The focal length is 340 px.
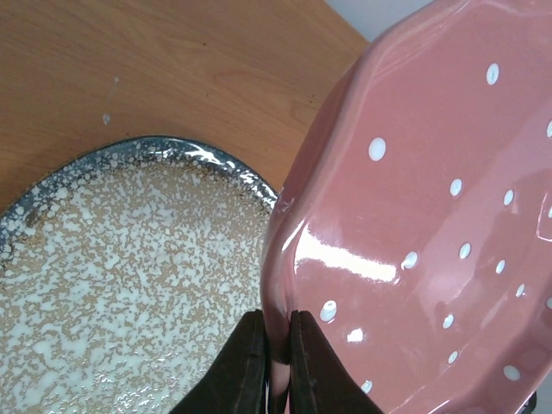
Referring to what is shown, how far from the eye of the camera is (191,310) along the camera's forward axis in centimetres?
26.1

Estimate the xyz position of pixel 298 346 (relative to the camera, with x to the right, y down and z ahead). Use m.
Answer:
(0.005, 0.029, 0.071)

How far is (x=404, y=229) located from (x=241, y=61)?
28.5cm

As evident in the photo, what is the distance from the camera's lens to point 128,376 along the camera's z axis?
0.22 metres

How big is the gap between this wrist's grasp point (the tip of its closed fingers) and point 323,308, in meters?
0.03

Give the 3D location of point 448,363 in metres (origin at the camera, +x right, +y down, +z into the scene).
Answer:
(0.087, 0.077, 0.165)

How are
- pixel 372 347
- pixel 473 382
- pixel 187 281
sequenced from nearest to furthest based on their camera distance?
pixel 372 347, pixel 473 382, pixel 187 281

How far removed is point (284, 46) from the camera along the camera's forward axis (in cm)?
40.4

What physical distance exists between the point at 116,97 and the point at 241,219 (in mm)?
142

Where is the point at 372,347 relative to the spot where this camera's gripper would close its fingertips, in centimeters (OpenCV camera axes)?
(3.9, 2.1, 4.0)

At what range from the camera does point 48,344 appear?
0.641 ft

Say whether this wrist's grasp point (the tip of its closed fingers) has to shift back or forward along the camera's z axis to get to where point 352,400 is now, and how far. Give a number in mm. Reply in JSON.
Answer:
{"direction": "back", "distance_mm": 43}

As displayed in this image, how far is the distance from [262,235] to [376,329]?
0.20 metres

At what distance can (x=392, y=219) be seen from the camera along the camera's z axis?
128 mm

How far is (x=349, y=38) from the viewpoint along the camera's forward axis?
0.52 metres

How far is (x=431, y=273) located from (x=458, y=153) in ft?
0.17

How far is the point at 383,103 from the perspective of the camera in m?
0.11

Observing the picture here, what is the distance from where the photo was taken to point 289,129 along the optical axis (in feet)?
1.27

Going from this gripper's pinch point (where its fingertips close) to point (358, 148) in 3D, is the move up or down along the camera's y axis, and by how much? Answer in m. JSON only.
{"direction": "up", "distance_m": 0.055}

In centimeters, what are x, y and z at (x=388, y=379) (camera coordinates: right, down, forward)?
(5.0, 7.5, 14.6)

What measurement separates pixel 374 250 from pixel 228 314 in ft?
0.62

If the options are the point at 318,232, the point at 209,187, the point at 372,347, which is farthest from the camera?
the point at 209,187

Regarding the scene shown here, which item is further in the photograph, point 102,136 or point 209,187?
point 209,187

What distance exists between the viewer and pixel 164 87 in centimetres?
28.5

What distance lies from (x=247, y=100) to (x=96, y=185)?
18.2 centimetres

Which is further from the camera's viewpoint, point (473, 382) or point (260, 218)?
point (260, 218)

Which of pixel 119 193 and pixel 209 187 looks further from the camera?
pixel 209 187
